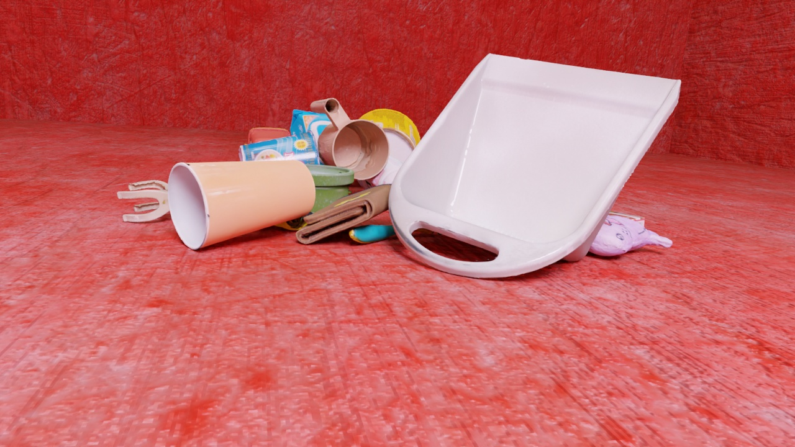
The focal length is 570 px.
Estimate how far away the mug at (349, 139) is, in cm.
82.7
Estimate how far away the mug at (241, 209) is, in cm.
54.5
